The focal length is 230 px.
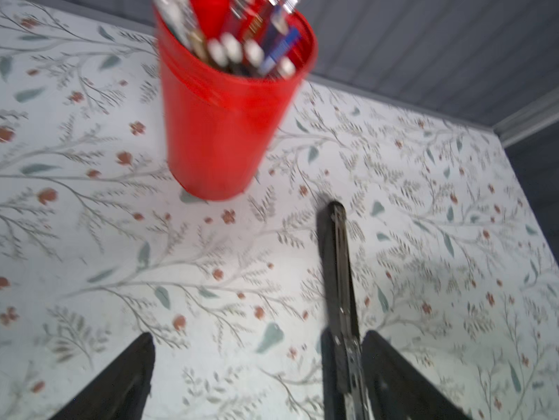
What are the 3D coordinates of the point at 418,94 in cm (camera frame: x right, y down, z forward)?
(28.1, -22.1, 51.0)

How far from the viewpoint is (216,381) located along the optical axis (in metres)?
0.206

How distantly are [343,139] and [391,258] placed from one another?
179 mm

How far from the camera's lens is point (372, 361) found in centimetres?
8.9

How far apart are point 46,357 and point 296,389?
21.4 centimetres

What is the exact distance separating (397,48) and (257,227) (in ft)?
1.246

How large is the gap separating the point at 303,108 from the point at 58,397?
405 mm

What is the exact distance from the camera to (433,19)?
0.379 meters

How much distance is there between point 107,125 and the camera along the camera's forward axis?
245 millimetres

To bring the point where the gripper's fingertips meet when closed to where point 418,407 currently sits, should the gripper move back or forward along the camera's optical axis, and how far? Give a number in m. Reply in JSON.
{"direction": "back", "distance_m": 0.027}

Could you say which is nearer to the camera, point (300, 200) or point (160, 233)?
point (160, 233)

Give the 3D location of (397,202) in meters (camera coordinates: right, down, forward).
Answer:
(0.176, -0.011, 0.377)

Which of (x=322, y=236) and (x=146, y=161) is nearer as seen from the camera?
(x=146, y=161)

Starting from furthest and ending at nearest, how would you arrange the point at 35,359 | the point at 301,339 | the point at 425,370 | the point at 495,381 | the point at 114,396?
the point at 495,381
the point at 425,370
the point at 301,339
the point at 35,359
the point at 114,396

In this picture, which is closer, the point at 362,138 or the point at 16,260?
the point at 16,260

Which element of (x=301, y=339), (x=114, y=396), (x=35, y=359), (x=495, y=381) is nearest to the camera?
(x=114, y=396)

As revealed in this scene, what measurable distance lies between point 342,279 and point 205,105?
21.7cm

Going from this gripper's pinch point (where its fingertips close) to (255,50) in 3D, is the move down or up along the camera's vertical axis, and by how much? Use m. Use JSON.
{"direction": "up", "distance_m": 0.124}

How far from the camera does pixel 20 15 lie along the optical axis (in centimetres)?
24.9

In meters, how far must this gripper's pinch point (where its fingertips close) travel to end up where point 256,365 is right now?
0.157

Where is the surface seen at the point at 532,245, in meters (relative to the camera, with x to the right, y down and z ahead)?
(0.450, 0.060, 0.467)

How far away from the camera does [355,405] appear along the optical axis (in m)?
0.239

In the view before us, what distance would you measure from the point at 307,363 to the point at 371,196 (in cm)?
22.9

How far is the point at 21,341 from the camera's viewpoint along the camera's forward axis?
0.163 metres

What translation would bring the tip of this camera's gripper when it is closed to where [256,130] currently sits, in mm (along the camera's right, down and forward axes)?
(-8, -107, 82)

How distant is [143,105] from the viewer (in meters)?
0.270

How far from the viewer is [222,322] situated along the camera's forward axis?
0.224m
